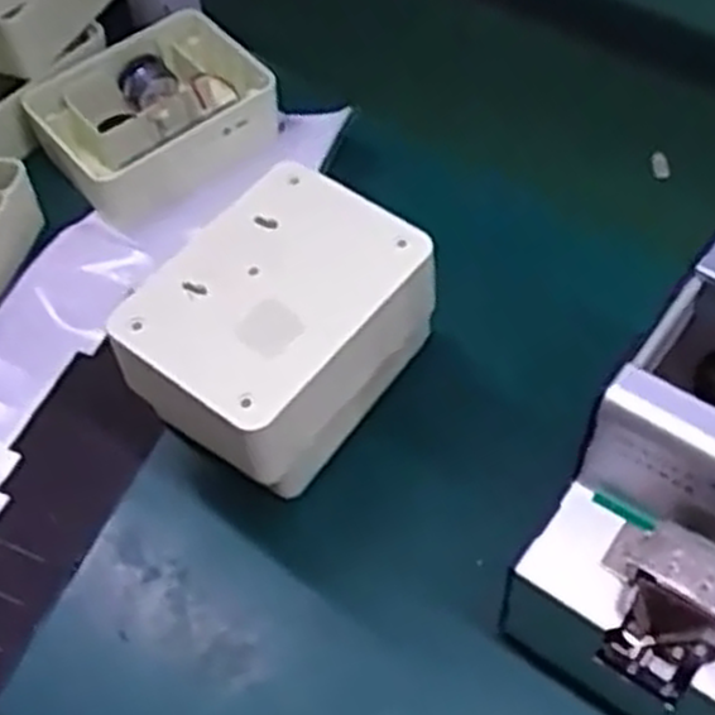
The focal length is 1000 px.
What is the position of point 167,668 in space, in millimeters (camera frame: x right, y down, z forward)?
(-94, 155, 498)

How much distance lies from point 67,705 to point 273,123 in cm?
39.4

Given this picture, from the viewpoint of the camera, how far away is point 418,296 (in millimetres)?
487

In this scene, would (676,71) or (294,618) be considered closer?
(294,618)

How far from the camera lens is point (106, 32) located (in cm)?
70.1

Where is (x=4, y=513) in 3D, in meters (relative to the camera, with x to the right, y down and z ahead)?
(-0.190, 0.084, 0.541)

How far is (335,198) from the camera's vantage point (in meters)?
0.501

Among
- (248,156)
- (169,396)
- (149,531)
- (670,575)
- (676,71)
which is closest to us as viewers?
(670,575)

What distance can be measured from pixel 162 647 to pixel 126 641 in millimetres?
18

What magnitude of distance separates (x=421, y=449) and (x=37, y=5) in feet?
1.258

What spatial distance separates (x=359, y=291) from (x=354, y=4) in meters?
0.479

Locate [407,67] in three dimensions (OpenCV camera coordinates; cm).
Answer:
(4.5, -26.4, 90.6)

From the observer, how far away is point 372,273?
1.555 feet

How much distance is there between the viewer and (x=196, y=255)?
49.4cm

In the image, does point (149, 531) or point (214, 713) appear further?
point (149, 531)

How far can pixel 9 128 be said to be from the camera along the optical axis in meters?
0.647

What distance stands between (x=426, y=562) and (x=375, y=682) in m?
0.066

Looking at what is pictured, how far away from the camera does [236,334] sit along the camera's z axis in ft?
1.533

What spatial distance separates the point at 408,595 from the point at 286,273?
176 mm

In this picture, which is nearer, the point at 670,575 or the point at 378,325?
the point at 670,575

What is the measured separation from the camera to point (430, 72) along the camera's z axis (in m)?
0.883

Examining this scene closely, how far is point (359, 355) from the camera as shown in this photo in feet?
1.566

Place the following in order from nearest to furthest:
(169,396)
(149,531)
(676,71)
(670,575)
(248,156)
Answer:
(670,575) < (169,396) < (149,531) < (248,156) < (676,71)
